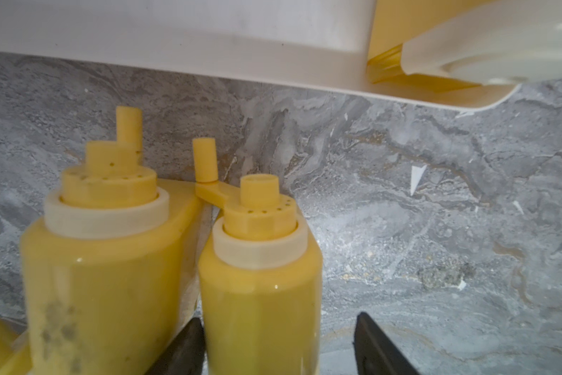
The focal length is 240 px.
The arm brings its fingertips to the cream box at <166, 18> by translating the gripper six centimetres left, eleven centimetres up and eight centimetres forward.
